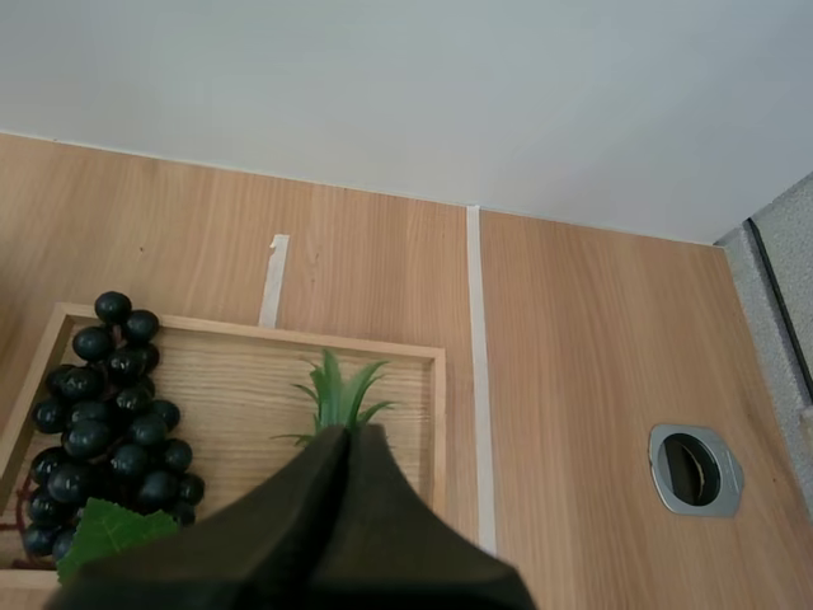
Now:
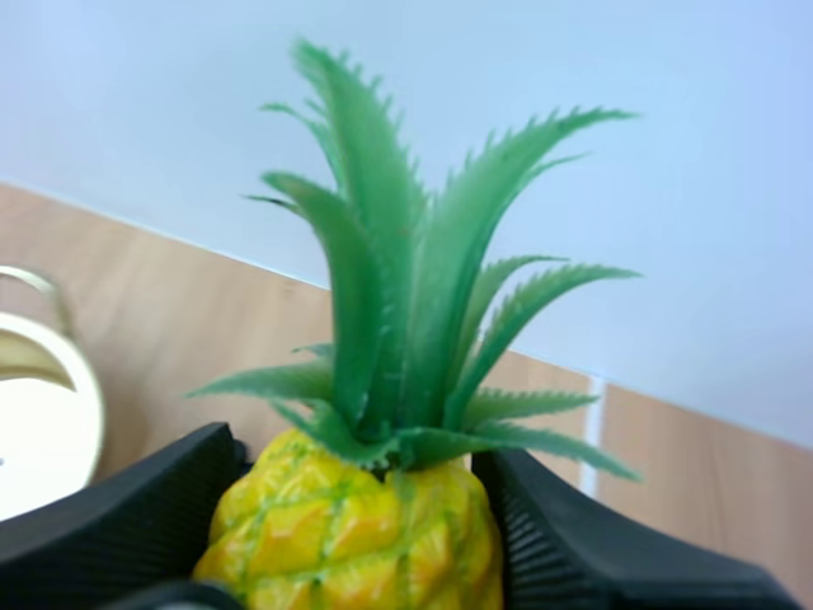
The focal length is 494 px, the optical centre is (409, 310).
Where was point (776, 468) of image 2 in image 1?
[631, 254]
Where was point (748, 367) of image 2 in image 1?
[581, 149]
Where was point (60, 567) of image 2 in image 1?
on the gripper
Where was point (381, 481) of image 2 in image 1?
moved
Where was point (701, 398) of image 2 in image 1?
[557, 202]
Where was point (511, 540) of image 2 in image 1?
on the gripper
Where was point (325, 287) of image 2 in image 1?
[186, 163]
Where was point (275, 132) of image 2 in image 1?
out of view
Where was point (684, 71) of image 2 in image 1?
out of view
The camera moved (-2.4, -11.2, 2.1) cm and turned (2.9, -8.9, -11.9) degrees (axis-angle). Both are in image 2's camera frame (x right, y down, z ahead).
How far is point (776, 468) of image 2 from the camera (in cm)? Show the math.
Same point in image 1: (631, 254)
Lens distortion: small
Corrected for the turn = (631, 254) rotated by (-2.9, 8.9, 11.9) degrees = (735, 335)
Parallax in y = 335 - 468 = -133 px
Pixels from centre = 335 - 310 = 25 px
Depth = (focal length * move down - pixels from centre * move ahead) / parallax = (494 * (-11.2) - 25 * 2.1) / (-133) = (-5532.8 - 52.5) / (-133) = -5585.3 / (-133) = 42.0 cm
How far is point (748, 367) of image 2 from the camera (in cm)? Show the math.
Same point in image 1: (581, 149)
Lens distortion: small
Corrected for the turn = (581, 149) rotated by (-2.9, 8.9, 11.9) degrees = (699, 214)
Parallax in y = 214 - 367 = -153 px
Pixels from centre = 214 - 310 = -96 px
Depth = (focal length * move down - pixels from centre * move ahead) / parallax = (494 * (-11.2) - (-96) * 2.1) / (-153) = (-5532.8 - (-201.6)) / (-153) = -5331.2 / (-153) = 34.8 cm
